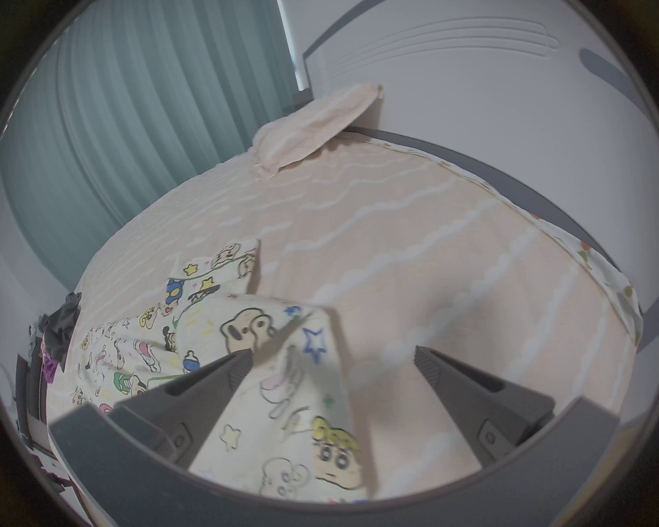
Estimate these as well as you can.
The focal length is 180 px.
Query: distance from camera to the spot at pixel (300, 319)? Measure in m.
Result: 0.129 metres
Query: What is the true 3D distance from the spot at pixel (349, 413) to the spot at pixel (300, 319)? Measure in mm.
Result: 74 millimetres
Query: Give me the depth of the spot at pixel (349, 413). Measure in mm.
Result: 94 millimetres
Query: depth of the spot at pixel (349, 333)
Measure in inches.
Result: 5.3 inches
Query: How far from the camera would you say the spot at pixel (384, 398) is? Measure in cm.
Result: 10.0 centimetres
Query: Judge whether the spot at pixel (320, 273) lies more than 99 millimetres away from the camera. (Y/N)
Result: Y
